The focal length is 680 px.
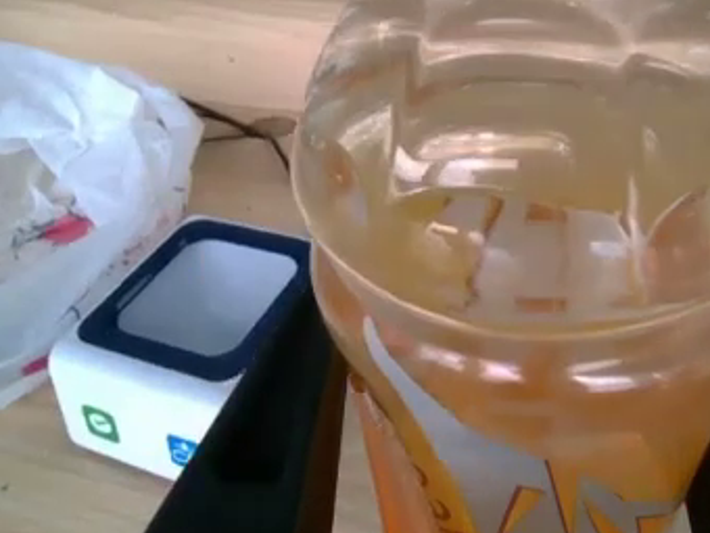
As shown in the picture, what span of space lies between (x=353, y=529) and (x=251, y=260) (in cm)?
13.7

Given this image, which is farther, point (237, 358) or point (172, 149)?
point (172, 149)

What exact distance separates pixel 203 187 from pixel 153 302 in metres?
0.246

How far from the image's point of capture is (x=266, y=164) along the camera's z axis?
58.9 cm

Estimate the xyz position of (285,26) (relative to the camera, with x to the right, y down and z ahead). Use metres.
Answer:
(-0.060, -0.211, 0.632)

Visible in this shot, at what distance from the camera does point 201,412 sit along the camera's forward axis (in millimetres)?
281

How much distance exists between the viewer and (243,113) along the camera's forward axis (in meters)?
0.677

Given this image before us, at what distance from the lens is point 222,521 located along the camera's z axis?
0.076 m

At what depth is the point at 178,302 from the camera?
332 mm

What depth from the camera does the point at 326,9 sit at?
0.607 m

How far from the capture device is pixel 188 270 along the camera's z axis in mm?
348

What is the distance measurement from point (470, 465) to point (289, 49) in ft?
1.984

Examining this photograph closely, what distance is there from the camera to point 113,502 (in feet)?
1.042

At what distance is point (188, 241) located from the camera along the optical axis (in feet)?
1.194

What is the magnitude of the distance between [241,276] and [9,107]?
313 mm

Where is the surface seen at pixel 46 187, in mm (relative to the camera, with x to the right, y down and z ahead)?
(-225, -58, 549)

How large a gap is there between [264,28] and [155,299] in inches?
15.05

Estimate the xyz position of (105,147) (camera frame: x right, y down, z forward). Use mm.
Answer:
(-178, -85, 532)

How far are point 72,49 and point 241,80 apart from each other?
182mm
